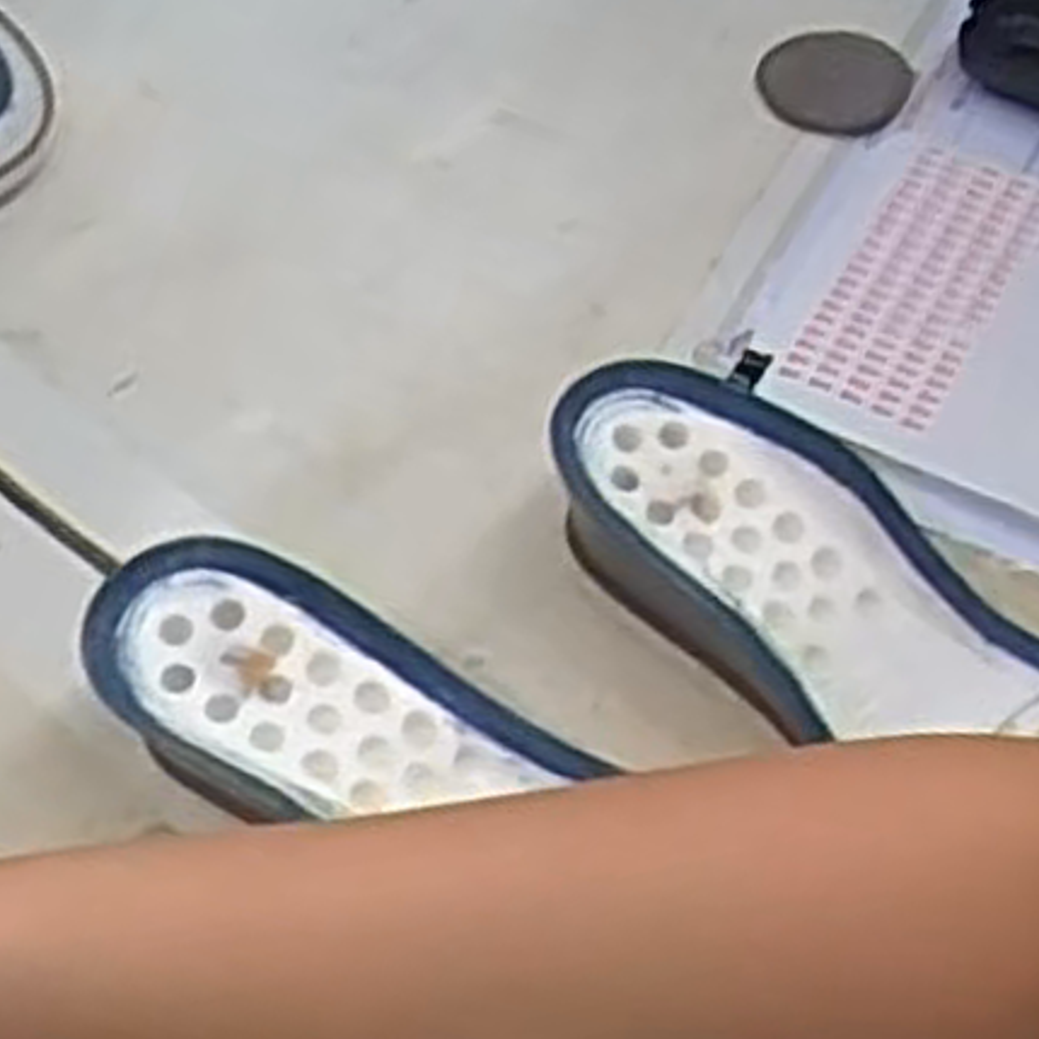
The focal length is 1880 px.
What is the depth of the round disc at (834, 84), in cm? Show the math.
Endpoints: (753, 84), (914, 84)
Actual size ≈ 6.2 cm
Size in pixels = 914 − 753 = 161 px
Depth = focal length × actual size ÷ size in pixels = 1880 × 6.2 ÷ 161 = 72.4 cm
